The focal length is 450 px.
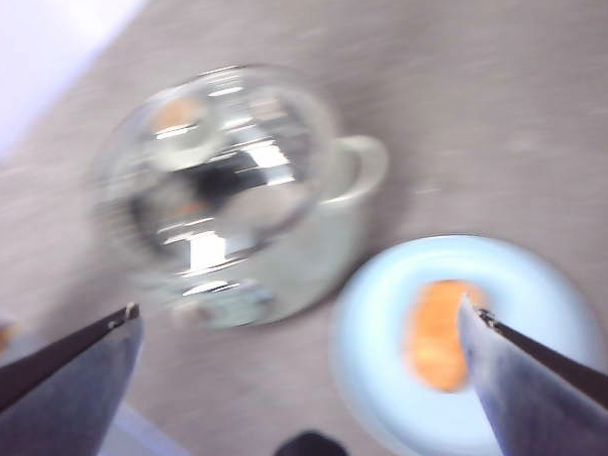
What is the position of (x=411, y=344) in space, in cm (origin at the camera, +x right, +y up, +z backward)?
(8.6, -9.3, -36.3)

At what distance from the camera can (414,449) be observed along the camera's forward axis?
36.7 centimetres

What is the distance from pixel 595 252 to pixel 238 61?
562 millimetres

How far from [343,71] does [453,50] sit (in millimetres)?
145

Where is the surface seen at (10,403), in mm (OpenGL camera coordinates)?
(-49, -29, -76)

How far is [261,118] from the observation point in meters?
0.49

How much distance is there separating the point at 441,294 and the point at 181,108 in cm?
26.5

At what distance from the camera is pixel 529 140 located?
19.11 inches

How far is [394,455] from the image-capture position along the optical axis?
372mm

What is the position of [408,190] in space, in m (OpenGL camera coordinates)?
(0.115, 0.042, -0.501)

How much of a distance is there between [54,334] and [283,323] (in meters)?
0.29

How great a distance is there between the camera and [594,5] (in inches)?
21.79

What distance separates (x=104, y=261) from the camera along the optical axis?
0.58m

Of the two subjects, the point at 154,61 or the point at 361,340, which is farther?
the point at 154,61

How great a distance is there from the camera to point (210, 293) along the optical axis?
0.37 metres

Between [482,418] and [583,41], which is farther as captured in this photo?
[583,41]

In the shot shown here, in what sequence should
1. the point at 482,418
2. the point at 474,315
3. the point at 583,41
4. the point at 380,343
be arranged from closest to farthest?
the point at 474,315 < the point at 482,418 < the point at 380,343 < the point at 583,41

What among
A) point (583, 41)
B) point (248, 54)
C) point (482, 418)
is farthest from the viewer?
point (248, 54)

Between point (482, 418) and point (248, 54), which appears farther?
point (248, 54)

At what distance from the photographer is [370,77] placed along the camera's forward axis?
0.61m

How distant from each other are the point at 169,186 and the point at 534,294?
1.234ft

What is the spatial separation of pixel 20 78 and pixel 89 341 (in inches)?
34.27

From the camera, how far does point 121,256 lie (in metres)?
0.40
